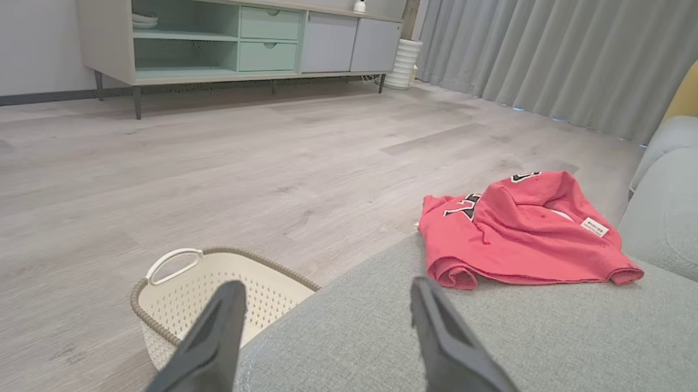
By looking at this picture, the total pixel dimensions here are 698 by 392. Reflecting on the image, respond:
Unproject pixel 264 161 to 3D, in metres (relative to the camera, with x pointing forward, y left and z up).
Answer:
(1.622, 0.325, 0.129)

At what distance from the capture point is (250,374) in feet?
0.926

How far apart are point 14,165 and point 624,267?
1.549 m

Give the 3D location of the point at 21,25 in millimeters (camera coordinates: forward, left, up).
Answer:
(1663, 1309, 690)

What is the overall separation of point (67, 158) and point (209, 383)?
1.560 meters

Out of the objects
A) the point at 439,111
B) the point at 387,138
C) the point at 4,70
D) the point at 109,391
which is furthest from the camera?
the point at 439,111

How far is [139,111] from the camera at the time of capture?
1810 mm

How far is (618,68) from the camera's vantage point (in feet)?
11.119

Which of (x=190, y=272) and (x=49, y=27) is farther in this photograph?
(x=49, y=27)

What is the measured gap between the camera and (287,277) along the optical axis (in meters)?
0.713

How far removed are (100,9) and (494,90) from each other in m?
3.188

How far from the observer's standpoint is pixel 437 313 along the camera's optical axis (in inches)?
3.53

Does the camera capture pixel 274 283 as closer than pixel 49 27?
Yes

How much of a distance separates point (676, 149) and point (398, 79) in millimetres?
2320

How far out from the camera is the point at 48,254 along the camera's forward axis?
2.859 feet

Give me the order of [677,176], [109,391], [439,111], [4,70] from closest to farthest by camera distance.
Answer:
[109,391] < [677,176] < [4,70] < [439,111]

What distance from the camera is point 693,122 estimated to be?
2125 mm

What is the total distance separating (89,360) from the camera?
639 mm

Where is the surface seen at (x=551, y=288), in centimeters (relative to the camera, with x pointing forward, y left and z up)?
(39.0, -18.8, -8.6)

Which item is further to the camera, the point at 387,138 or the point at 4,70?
the point at 387,138

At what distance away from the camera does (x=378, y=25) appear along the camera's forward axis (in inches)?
116.17

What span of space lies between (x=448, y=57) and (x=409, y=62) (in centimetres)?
75.4

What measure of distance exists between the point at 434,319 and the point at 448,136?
246.7 centimetres
